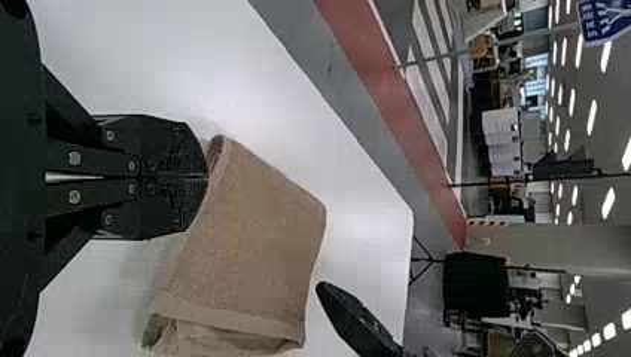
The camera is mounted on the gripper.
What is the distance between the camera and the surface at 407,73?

360.4 centimeters or so.

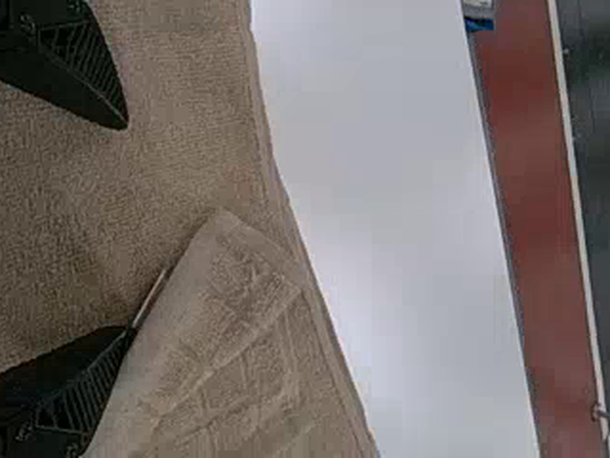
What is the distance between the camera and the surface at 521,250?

216.5 centimeters or so.

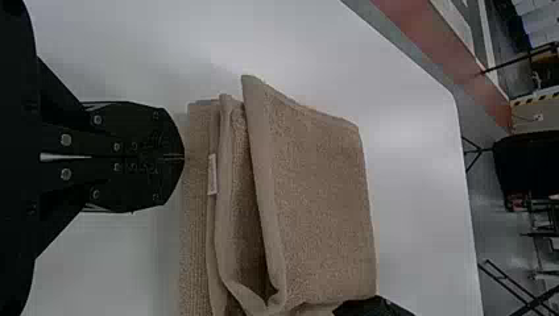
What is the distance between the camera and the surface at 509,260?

343.6 centimeters or so.

